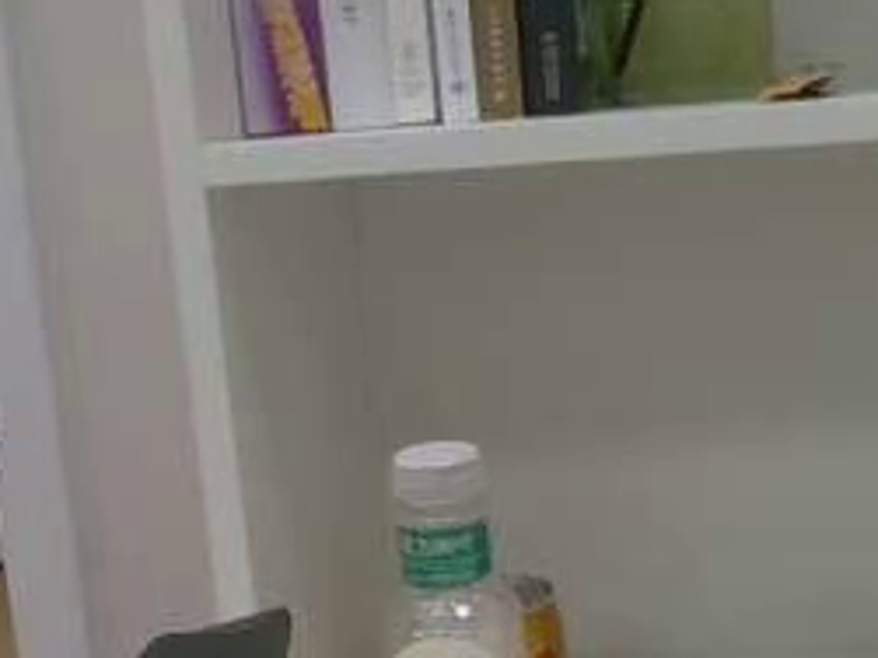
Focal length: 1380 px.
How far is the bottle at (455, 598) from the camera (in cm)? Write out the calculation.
True span ≈ 4.7 cm
Edges: (407, 598), (512, 598)
Apparent span = 512 - 407 = 105 px
Depth = focal length * true span / apparent span = 1380 * 4.7 / 105 = 61.8 cm
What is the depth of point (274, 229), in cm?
69.5
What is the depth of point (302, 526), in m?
0.71
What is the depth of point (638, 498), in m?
0.85
